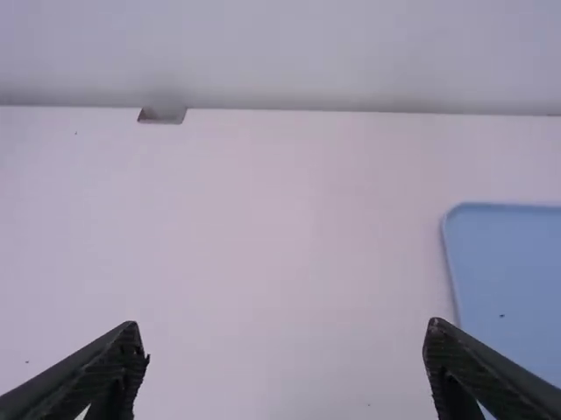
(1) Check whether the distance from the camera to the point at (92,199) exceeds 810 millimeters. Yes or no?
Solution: no
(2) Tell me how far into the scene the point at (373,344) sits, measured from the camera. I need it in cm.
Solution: approximately 30 centimeters
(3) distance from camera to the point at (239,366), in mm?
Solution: approximately 294 millimeters
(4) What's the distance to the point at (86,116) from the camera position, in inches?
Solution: approximately 19 inches
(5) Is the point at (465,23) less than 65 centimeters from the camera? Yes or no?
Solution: yes
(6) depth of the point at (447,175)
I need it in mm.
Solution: approximately 394 millimeters
